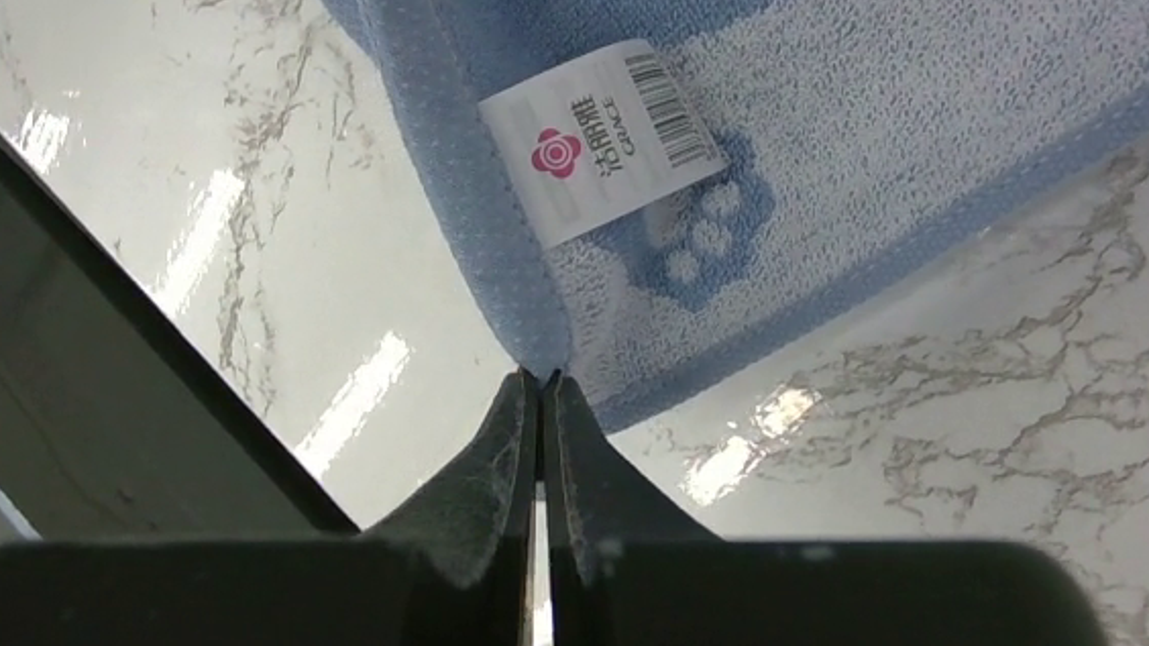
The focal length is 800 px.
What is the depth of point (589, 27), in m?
0.171
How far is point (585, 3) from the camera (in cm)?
17.0
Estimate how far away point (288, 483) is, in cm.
25.3
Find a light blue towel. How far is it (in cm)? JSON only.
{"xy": [919, 1], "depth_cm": 14.6}
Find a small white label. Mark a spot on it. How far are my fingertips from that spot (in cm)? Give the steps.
Where the fingertips would meet: at (542, 394), depth ≈ 14.9 cm
Small white label: at (599, 137), depth ≈ 15.6 cm
Forward = object depth - fingertip depth = 15.6 - 14.9 = 0.7 cm
Right of the fingertips ≈ 1.1 cm
Down from the fingertips ≈ -4.9 cm
Distance = sqrt(forward^2 + right^2 + down^2) = sqrt(0.7^2 + 1.1^2 + (-4.9)^2) = 5.1 cm
